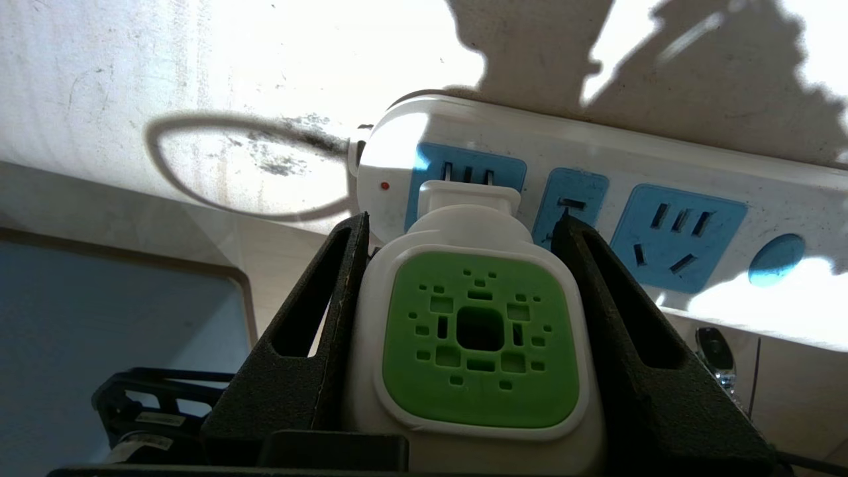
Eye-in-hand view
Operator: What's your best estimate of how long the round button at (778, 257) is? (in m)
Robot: 0.023 m
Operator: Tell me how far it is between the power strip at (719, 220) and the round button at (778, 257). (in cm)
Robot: 2.8 cm
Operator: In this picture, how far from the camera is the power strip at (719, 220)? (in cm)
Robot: 15.0 cm
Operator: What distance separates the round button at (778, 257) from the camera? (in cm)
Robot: 15.4 cm
